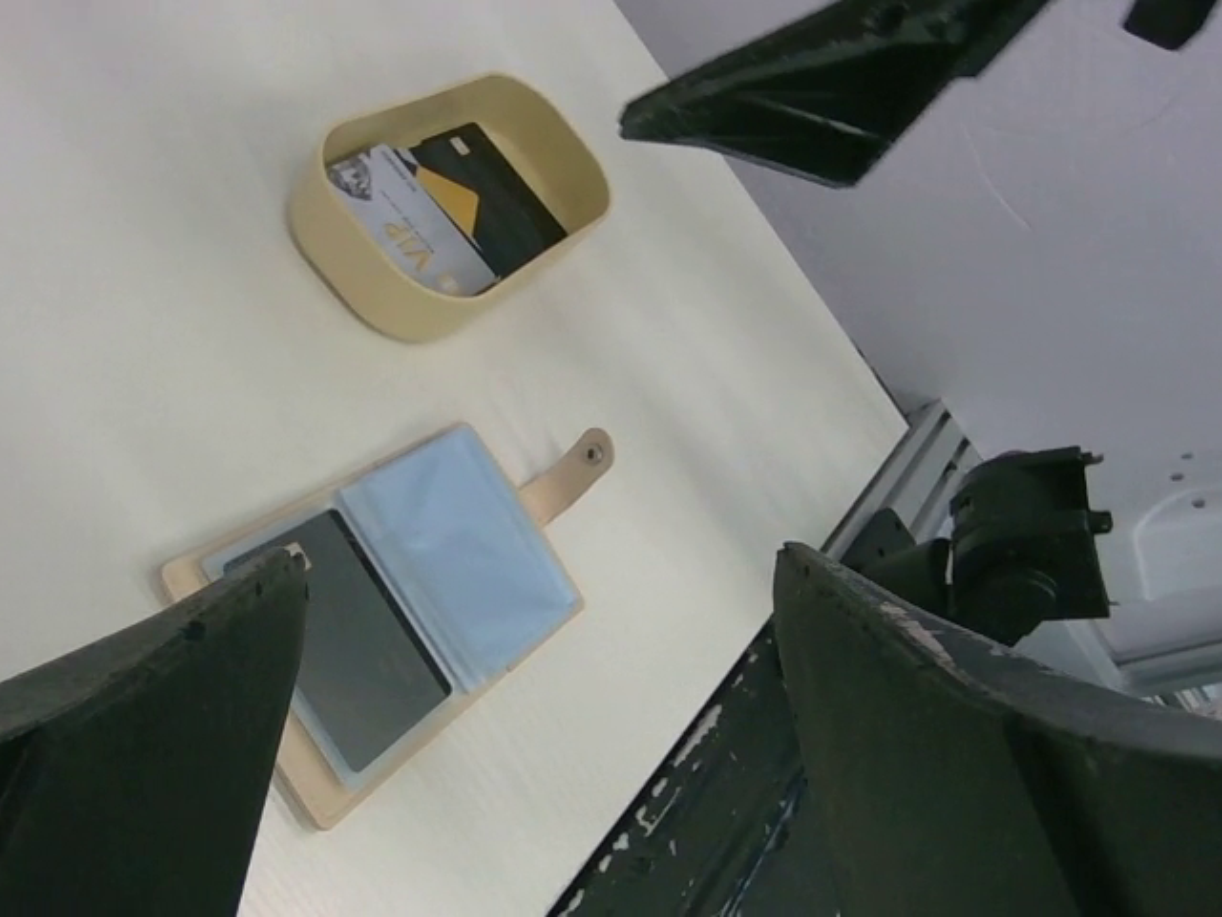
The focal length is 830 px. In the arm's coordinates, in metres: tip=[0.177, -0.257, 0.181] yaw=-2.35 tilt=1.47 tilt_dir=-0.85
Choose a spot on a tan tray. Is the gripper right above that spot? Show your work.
Tan tray: pixel (413, 314)
Where the gripper would land: (237, 752)
Error right in the image: about 0.034 m
Error up in the image: about 0.186 m
Image right, in the arm's axes = (cos(yaw), sin(yaw)) = (cos(-2.35), sin(-2.35)) = (-0.703, -0.711)
Image up, in the arm's axes = (-sin(yaw), cos(yaw)) = (0.711, -0.703)
Move = error right * image right + error up * image up = 0.034 * (-0.703, -0.711) + 0.186 * (0.711, -0.703) = (0.108, -0.155) m
Goal = tip + move = (0.177, -0.257) + (0.108, -0.155) = (0.285, -0.412) m
Distance to move = sqrt(0.108^2 + (-0.155)^2) = 0.189 m
Lined up (within 0.02 m)? 0.189 >= 0.02, so no
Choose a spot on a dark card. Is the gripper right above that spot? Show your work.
Dark card: pixel (375, 686)
Where the gripper would land: (237, 752)
Error right in the image: about 0.043 m
Error up in the image: about 0.027 m
Image right, in the arm's axes = (cos(yaw), sin(yaw)) = (cos(-2.35), sin(-2.35)) = (-0.703, -0.711)
Image up, in the arm's axes = (-sin(yaw), cos(yaw)) = (0.711, -0.703)
Move = error right * image right + error up * image up = 0.043 * (-0.703, -0.711) + 0.027 * (0.711, -0.703) = (-0.011, -0.050) m
Goal = tip + move = (0.177, -0.257) + (-0.011, -0.050) = (0.166, -0.307) m
Distance to move = sqrt((-0.011)^2 + (-0.050)^2) = 0.051 m
Lined up (within 0.02 m)? 0.051 >= 0.02, so no
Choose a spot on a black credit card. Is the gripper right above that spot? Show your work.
Black credit card: pixel (470, 180)
Where the gripper would land: (237, 752)
Error right in the image: about 0.060 m
Error up in the image: about 0.298 m
Image right, in the arm's axes = (cos(yaw), sin(yaw)) = (cos(-2.35), sin(-2.35)) = (-0.703, -0.711)
Image up, in the arm's axes = (-sin(yaw), cos(yaw)) = (0.711, -0.703)
Move = error right * image right + error up * image up = 0.060 * (-0.703, -0.711) + 0.298 * (0.711, -0.703) = (0.170, -0.252) m
Goal = tip + move = (0.177, -0.257) + (0.170, -0.252) = (0.347, -0.509) m
Distance to move = sqrt(0.170^2 + (-0.252)^2) = 0.304 m
Lined up (within 0.02 m)? 0.304 >= 0.02, so no
